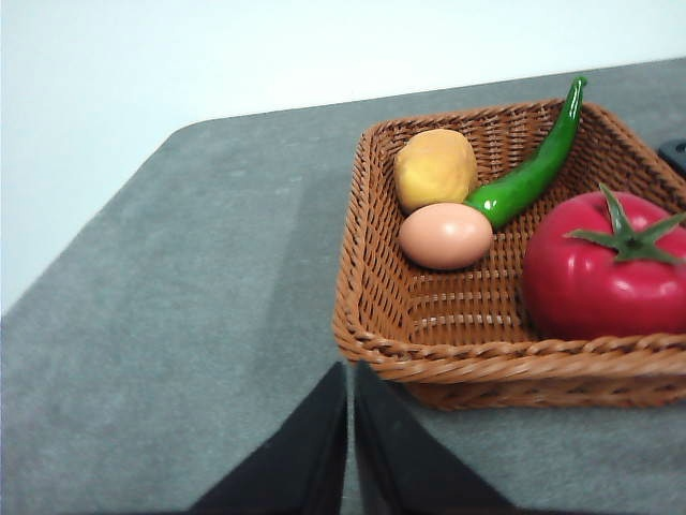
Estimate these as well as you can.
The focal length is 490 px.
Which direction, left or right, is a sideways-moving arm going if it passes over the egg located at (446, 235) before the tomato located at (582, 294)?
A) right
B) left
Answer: A)
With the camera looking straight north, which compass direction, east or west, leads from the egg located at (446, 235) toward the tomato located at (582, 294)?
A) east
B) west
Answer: A)
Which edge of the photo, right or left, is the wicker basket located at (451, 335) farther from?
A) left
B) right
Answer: A)
